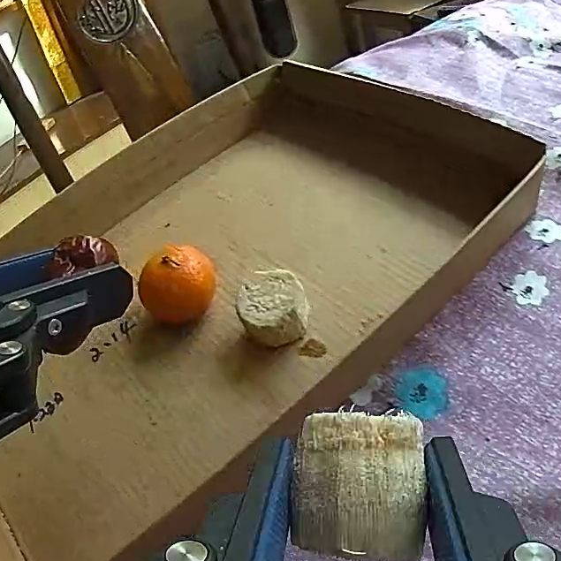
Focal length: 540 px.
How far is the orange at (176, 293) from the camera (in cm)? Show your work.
Actual size ≈ 3.6 cm
Edge pixels: (176, 245), (176, 324)
Size in the image = 324 - 245 = 79 px
Distance from the camera = focal length * actual size / size in the image = 540 * 3.6 / 79 = 24.6 cm
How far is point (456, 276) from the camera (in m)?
0.223
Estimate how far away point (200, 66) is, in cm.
187.8
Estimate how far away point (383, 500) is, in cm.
10.4
